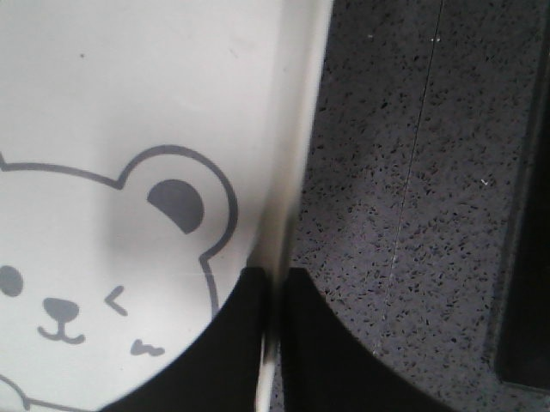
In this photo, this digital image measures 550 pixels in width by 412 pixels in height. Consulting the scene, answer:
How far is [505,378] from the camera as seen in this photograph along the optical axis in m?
0.221

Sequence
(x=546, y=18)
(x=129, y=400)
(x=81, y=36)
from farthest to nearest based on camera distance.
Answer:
(x=546, y=18), (x=81, y=36), (x=129, y=400)

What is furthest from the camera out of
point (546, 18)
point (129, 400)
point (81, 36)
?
point (546, 18)

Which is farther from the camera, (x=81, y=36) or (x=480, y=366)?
(x=480, y=366)

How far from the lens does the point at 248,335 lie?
0.081 meters

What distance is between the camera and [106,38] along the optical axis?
0.118m

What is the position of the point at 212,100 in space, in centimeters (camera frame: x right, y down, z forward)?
(-1.7, -2.5, 11.9)

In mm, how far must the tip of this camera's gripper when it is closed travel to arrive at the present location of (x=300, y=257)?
112

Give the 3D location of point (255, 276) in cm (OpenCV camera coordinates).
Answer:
(-0.5, 2.2, 10.8)

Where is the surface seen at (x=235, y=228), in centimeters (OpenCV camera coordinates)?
(-1.1, 1.1, 12.3)

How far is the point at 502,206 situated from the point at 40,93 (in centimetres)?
21.3

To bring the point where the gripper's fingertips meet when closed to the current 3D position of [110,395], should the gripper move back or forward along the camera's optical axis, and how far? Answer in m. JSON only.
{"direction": "forward", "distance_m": 0.021}

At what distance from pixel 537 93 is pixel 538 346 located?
0.424 feet

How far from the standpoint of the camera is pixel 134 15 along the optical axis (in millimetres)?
117

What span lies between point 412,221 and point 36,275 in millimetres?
174

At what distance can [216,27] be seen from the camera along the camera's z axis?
117 millimetres

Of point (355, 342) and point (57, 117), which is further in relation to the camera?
point (57, 117)

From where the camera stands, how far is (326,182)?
9.06 inches

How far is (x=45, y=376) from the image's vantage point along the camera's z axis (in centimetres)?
14.2

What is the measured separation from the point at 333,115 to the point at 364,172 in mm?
35

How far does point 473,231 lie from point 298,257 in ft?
0.302

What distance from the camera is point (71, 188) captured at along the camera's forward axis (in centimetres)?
12.5

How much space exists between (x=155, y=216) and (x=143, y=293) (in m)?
0.025

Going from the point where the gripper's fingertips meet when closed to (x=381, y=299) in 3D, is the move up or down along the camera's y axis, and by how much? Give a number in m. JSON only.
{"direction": "down", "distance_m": 0.028}

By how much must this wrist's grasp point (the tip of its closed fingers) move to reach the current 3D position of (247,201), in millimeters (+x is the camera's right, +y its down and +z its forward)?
(-8, -27, 1)

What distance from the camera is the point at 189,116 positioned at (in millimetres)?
119

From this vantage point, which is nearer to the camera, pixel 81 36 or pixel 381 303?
pixel 81 36
